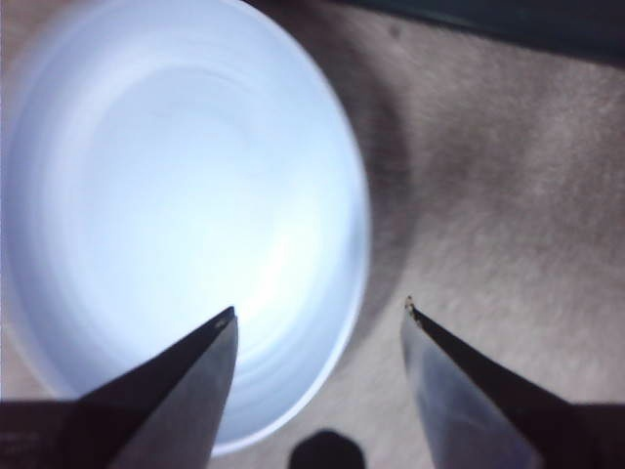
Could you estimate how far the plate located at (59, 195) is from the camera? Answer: 23.0 cm
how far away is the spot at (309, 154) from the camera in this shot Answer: 18.5 cm
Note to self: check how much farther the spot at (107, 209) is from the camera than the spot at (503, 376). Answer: 13.7 cm
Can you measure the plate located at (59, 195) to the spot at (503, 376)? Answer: 22.8 cm
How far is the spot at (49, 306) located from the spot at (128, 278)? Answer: 4.6 cm
